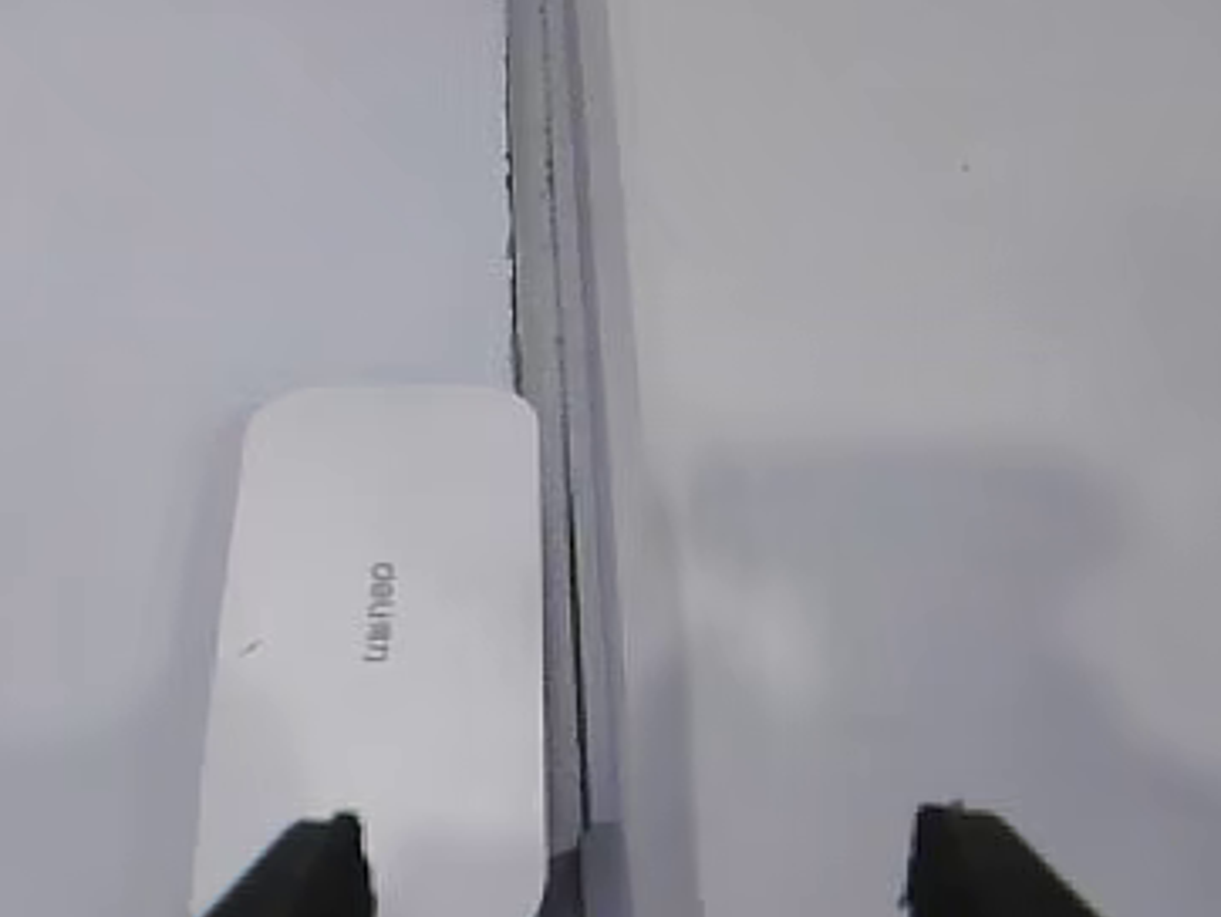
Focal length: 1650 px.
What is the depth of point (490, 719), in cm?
29.7
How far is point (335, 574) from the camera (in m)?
0.317
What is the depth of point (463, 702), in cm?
29.9
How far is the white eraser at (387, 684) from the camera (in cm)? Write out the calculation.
Actual size: about 5.9 cm
Edge pixels: (214, 684), (541, 684)
Size in the image = 541 - 214 = 327 px
Distance from the camera = focal length * actual size / size in the image = 1650 * 5.9 / 327 = 29.8 cm
